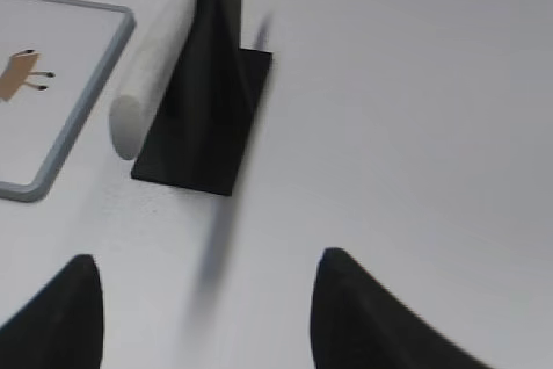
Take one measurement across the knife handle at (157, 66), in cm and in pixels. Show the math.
Real span: about 2.2 cm
Edge pixels: (132, 56), (172, 72)
Span in pixels = sqrt((172 - 132)^2 + (72 - 56)^2) = 43 px
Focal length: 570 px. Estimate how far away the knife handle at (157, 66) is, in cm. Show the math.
Distance = focal length * real span / span in pixels = 570 * 2.2 / 43 = 29.2 cm
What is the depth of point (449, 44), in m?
0.50
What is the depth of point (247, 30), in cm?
52.2
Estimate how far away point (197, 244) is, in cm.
39.4
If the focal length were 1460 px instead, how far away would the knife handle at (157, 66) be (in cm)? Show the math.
Distance = focal length * real span / span in pixels = 1460 * 2.2 / 43 = 74.7 cm
